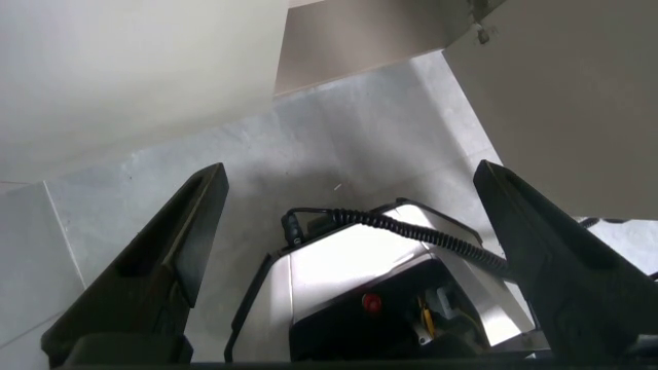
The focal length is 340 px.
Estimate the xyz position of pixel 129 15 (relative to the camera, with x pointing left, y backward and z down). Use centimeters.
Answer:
(13.1, -21.9, -11.5)

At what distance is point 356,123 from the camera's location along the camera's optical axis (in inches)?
29.82

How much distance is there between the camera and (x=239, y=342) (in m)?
0.48

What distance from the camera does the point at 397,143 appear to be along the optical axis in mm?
780

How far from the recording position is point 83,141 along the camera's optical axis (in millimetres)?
416

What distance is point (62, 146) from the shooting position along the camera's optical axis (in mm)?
403

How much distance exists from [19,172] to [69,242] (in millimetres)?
233

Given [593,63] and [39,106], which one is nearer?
[39,106]

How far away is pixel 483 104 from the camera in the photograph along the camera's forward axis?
0.66m

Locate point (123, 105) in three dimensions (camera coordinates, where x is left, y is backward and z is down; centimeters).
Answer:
(21.7, -35.3, -9.0)

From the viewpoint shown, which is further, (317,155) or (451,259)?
(317,155)

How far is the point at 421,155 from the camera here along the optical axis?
79.2 cm

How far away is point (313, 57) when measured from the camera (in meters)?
0.61

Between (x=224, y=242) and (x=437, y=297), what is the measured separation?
0.43 meters

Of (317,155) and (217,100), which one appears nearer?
(217,100)

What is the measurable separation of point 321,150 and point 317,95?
4.87 inches

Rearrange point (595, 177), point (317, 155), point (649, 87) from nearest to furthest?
point (649, 87) < point (595, 177) < point (317, 155)

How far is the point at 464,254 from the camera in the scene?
21.09 inches

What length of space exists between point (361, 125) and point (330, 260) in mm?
374

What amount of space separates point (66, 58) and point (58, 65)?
1.1cm

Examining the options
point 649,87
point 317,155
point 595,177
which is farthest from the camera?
point 317,155

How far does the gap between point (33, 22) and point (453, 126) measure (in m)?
0.78

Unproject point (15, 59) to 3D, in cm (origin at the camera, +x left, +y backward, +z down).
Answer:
(20.3, -21.6, -8.5)
